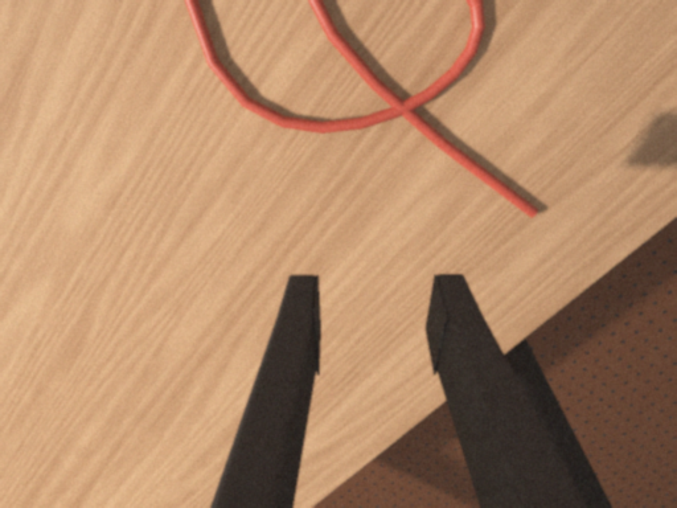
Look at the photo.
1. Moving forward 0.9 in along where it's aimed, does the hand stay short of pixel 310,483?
Yes.
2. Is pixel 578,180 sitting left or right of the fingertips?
Right.
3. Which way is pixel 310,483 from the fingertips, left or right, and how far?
Left 1.2 in.
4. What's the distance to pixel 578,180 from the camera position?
Around 8.9 in.
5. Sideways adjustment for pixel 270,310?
Left 2.0 in.
